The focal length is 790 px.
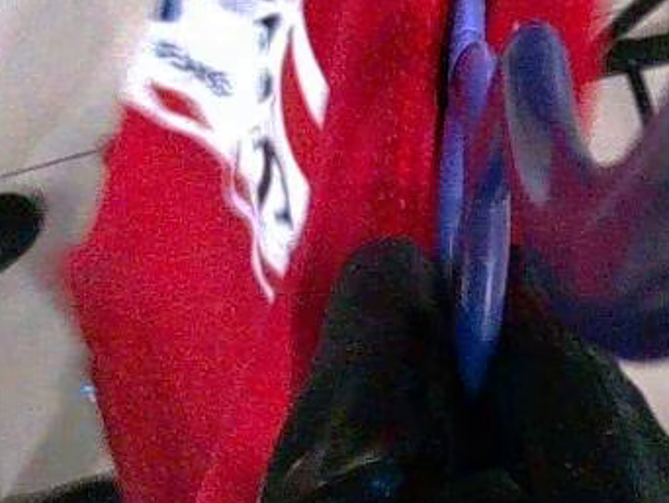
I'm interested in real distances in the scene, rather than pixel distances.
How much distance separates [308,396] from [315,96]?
65 millimetres

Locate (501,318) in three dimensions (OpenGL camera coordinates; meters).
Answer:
(0.015, -0.006, -0.072)

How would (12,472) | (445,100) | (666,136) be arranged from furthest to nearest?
(12,472) → (445,100) → (666,136)

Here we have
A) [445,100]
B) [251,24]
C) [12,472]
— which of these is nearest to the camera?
[445,100]

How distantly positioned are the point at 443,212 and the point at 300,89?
42 mm

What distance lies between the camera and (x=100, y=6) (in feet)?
2.46

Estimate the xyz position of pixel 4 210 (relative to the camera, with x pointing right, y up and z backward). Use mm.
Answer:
(-277, 35, -688)

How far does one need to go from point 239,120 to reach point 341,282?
0.13m

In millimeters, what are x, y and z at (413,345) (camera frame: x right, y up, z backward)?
(7, -8, -71)

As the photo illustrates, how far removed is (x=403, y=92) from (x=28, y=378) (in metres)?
0.67

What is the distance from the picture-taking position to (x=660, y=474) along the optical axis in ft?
0.20

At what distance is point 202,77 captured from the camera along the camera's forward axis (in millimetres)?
215

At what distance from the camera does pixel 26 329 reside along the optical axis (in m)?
0.71

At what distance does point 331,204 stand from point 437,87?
0.81 inches

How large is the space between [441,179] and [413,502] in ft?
0.16

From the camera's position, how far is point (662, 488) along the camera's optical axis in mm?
60

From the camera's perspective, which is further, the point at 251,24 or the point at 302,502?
the point at 251,24

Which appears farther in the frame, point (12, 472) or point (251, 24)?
point (12, 472)

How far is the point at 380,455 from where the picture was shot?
2.43 inches

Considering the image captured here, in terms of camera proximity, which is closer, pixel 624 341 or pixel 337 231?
pixel 624 341

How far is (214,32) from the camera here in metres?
0.20

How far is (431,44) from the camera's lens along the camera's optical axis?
0.328ft

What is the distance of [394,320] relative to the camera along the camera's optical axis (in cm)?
7.3
